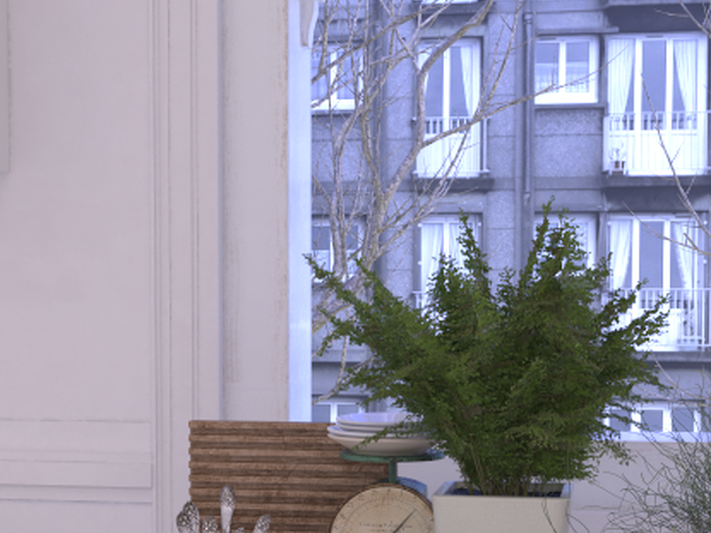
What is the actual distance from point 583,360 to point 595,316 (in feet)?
0.18

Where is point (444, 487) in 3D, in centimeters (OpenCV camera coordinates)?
(11, 27, 187)

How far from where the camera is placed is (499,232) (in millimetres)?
5715

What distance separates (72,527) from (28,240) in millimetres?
478

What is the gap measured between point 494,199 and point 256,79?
10.9 feet

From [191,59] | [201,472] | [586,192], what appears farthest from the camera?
[586,192]

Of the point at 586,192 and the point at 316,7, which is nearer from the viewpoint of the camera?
the point at 316,7

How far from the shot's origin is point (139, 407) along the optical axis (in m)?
2.47

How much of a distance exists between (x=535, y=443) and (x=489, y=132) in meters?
4.00

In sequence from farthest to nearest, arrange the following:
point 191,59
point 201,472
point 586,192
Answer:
point 586,192
point 191,59
point 201,472

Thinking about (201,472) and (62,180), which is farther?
(62,180)

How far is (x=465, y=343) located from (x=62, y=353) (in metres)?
0.96

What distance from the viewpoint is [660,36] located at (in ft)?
18.5

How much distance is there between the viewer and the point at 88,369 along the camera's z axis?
2.48m

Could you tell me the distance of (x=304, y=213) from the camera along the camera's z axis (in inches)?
102

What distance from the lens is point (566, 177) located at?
568cm

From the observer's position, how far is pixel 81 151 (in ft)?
8.18

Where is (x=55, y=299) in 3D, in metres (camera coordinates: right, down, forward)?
(-0.49, 0.05, 2.50)

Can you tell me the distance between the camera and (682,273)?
5600mm

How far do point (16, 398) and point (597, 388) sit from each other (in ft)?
3.60

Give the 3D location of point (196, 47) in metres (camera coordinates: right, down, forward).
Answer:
(-0.26, -0.35, 2.46)

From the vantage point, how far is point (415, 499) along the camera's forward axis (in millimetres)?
1943
